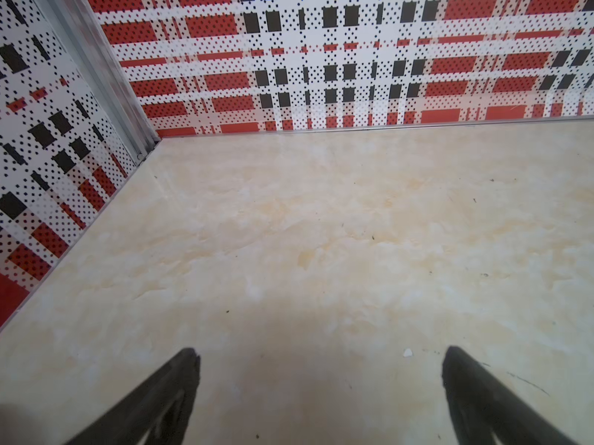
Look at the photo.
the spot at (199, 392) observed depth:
177 mm
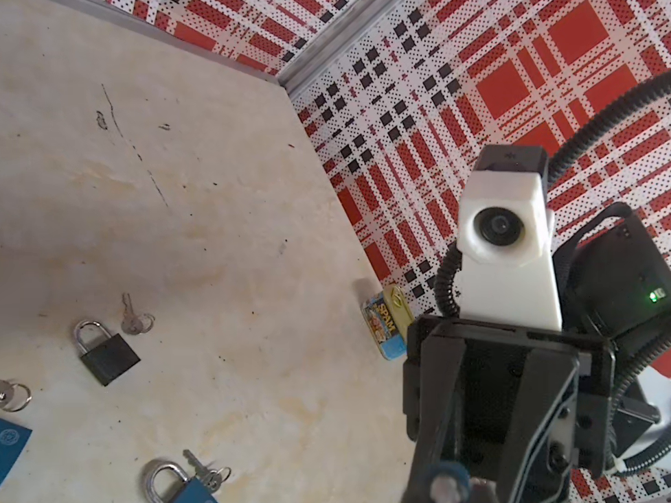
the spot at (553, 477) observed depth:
184 mm
